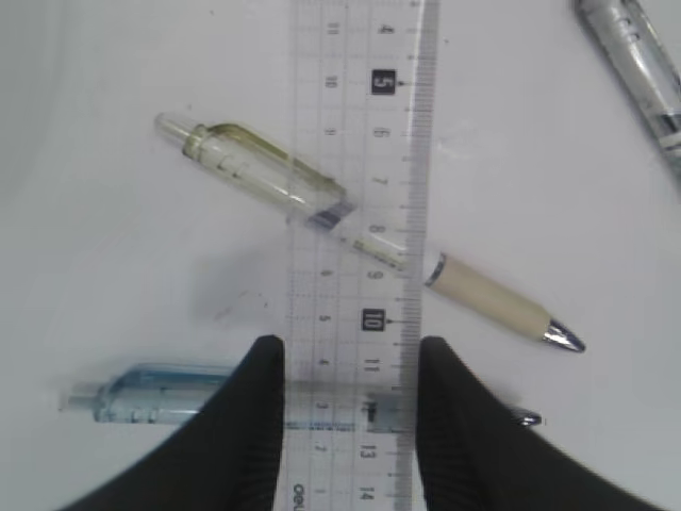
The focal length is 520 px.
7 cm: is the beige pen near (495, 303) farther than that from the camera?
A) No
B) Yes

B)

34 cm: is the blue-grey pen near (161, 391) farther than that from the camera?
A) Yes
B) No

B)

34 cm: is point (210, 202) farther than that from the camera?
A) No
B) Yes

A)

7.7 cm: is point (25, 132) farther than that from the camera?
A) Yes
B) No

A)

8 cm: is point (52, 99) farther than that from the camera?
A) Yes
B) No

A)

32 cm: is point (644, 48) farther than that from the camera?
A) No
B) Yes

A)

